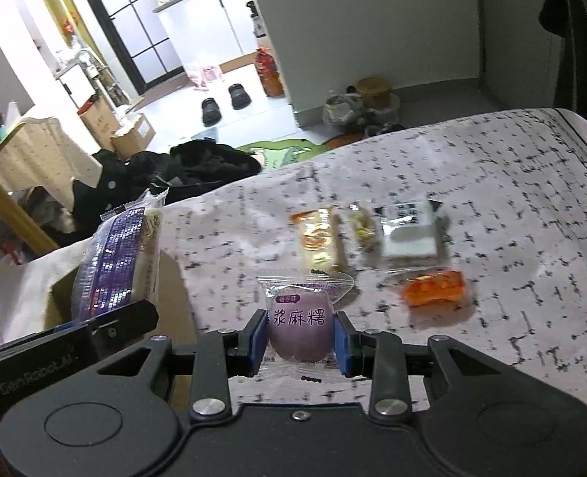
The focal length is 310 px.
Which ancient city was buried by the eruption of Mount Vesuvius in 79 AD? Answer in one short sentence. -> Pompeii was buried by the eruption.
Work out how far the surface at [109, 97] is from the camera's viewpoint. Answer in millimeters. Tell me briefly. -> Looks like 2377 millimeters.
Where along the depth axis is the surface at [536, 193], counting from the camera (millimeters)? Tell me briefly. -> Maybe 255 millimeters.
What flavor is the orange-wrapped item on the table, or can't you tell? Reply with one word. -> Unknown
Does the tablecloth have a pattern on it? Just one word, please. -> Yes
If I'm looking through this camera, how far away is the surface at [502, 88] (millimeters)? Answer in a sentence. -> The surface at [502, 88] sits about 989 millimeters away.
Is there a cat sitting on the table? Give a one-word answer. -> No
